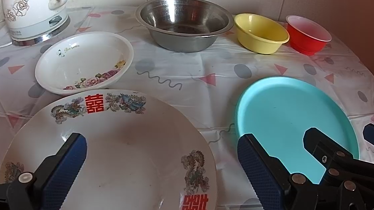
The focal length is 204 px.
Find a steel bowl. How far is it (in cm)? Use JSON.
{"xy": [185, 23], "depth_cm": 40.3}
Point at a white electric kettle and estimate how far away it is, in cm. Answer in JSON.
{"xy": [35, 0], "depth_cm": 31.6}
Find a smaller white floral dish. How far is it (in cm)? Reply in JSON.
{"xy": [85, 62], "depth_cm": 31.3}
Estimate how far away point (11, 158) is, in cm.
14.5
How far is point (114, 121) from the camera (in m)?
0.202
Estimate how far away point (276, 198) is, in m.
0.061
